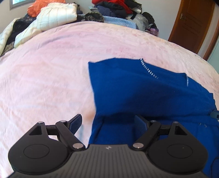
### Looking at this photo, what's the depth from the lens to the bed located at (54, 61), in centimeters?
26.0 cm.

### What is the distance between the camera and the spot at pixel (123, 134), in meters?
Roughly 0.155 m from the viewpoint.

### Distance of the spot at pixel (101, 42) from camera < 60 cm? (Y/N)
Y

